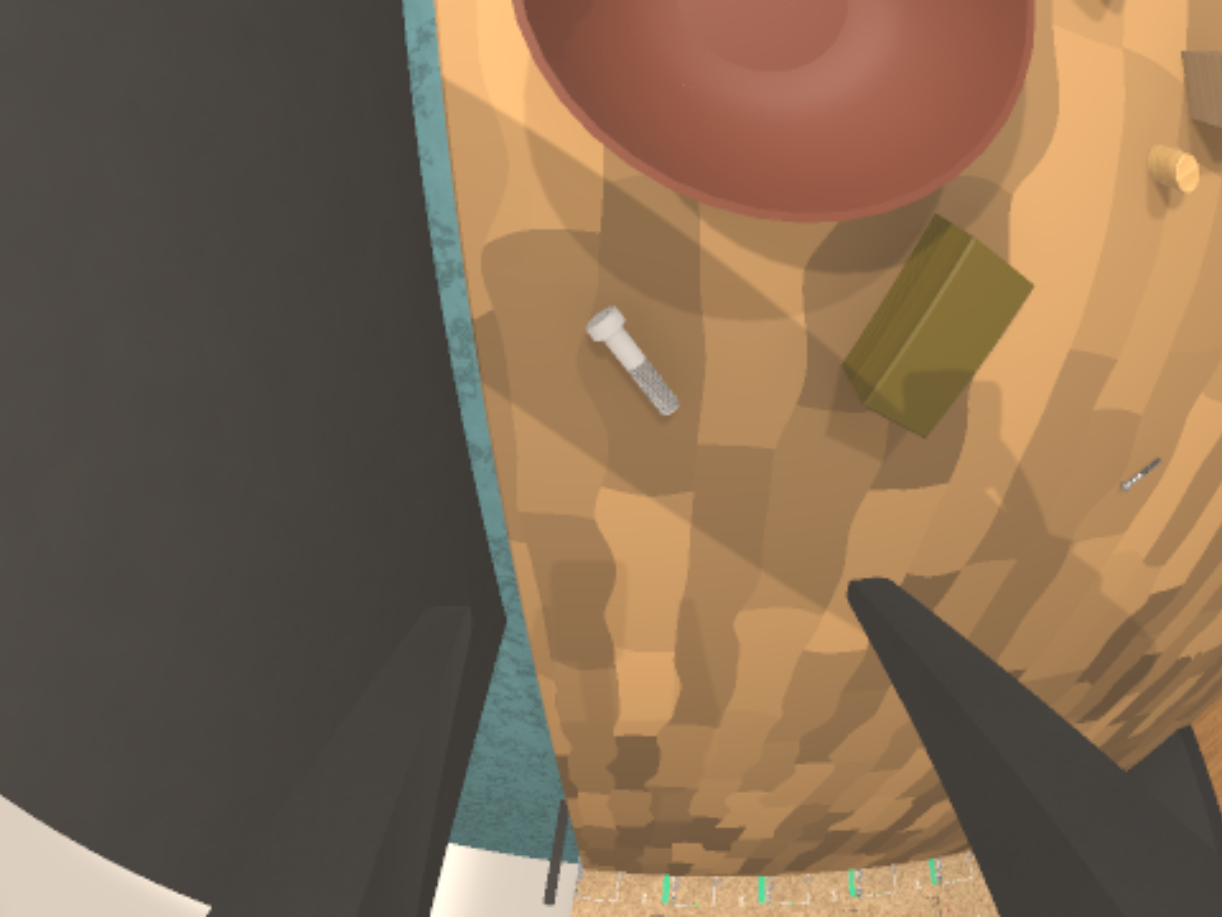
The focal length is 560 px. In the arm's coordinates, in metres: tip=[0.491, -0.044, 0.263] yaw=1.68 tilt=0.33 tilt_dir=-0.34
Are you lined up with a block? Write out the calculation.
Block: at (935, 327)
Going straight down, the gripper lands at: (669, 264)
Offset right in the image: about 0.100 m
Offset up in the image: about -0.004 m
Image right, in the arm's axes = (cos(yaw), sin(yaw)) = (cos(1.68), sin(1.68)) = (-0.109, 0.994)
Image up, in the arm's axes = (-sin(yaw), cos(yaw)) = (-0.994, -0.109)
Move = offset right * image right + offset up * image up = 0.100 * (-0.109, 0.994) + (-0.004) * (-0.994, -0.109) = (-0.007, 0.100) m
New position = tip + move = (0.491, -0.044) + (-0.007, 0.100) = (0.484, 0.056) m
Distance to move = sqrt((-0.007)^2 + 0.100^2) = 0.100 m
Lined up (within 0.02 m)? 0.100 >= 0.02, so no
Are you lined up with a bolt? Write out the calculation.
Bolt: at (632, 357)
Going straight down, the gripper lands at: (669, 264)
Offset right in the image: about -0.015 m
Offset up in the image: about -0.036 m
Image right, in the arm's axes = (cos(yaw), sin(yaw)) = (cos(1.68), sin(1.68)) = (-0.109, 0.994)
Image up, in the arm's axes = (-sin(yaw), cos(yaw)) = (-0.994, -0.109)
Move = offset right * image right + offset up * image up = -0.015 * (-0.109, 0.994) + (-0.036) * (-0.994, -0.109) = (0.037, -0.011) m
New position = tip + move = (0.491, -0.044) + (0.037, -0.011) = (0.528, -0.055) m
Distance to move = sqrt(0.037^2 + (-0.011)^2) = 0.039 m
Lined up (within 0.02 m)? 0.039 >= 0.02, so no
